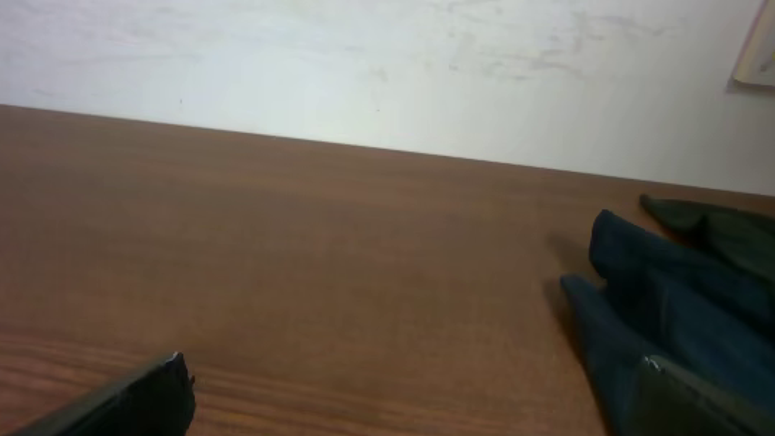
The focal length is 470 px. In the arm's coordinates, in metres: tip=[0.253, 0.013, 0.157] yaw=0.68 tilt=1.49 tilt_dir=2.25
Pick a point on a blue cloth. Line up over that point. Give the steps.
Blue cloth: at (703, 338)
Spot straight below the gripper: below the picture
Offset right in the picture ≈ 0.209 m
Offset up in the picture ≈ 0.168 m
Picture right, in the arm's axes = (cos(yaw), sin(yaw)) = (cos(0.68), sin(0.68)) = (0.778, 0.629)
Picture up, in the arm's axes = (-sin(yaw), cos(yaw)) = (-0.629, 0.778)
Move = offset right × picture right + offset up × picture up = 0.209 × (0.778, 0.629) + 0.168 × (-0.629, 0.778) = (0.057, 0.262) m
Target = tip + move = (0.253, 0.013) + (0.057, 0.262) = (0.310, 0.275) m
Length of the move = √(0.057² + 0.262²) = 0.268 m
Lined up already (within 0.02 m)? 0.268 ≥ 0.02, so no
